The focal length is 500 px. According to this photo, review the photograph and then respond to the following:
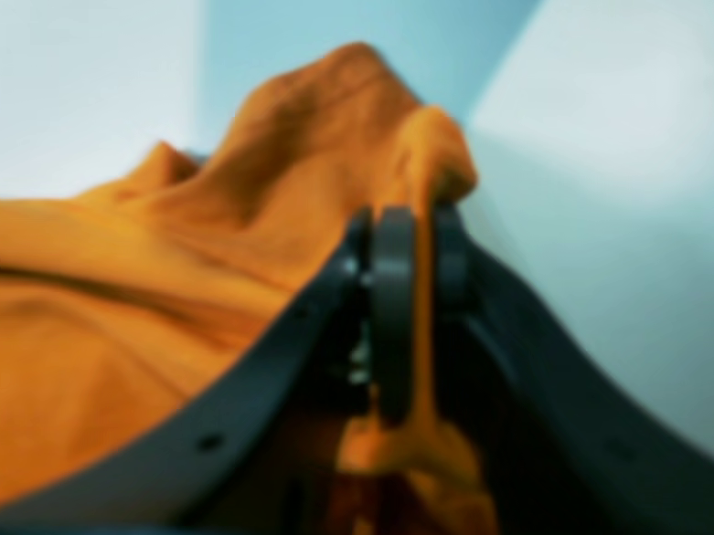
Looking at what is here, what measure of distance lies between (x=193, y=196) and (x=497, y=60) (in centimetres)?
11.8

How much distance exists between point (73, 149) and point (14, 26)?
0.257 ft

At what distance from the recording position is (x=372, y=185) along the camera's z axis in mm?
170

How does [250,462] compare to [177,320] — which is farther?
[177,320]

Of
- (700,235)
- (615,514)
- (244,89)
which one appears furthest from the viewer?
(244,89)

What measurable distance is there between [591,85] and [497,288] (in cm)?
11.4

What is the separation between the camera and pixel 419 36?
0.188 meters

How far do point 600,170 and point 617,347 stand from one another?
5.9 cm

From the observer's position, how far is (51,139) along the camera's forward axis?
249 mm

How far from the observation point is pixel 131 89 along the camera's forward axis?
23.5 centimetres

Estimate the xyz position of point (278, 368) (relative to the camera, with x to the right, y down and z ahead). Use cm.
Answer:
(-1.1, 1.5, 7.4)

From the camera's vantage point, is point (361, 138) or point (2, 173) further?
point (2, 173)

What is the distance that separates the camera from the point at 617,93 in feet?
0.529

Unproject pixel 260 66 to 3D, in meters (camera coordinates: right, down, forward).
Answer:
(-0.039, -0.083, 0.212)

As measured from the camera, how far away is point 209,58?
0.727 feet

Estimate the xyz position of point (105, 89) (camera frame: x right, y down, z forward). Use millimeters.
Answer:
(-112, -81, 240)

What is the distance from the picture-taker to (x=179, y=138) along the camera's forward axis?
22.3 cm

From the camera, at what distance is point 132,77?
0.235m

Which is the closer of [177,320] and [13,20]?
[177,320]

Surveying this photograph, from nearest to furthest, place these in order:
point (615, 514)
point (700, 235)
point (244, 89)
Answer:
point (615, 514) → point (700, 235) → point (244, 89)

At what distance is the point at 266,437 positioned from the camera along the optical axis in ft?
0.205

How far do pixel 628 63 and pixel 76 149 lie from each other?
234mm

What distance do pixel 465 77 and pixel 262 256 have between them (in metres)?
0.097
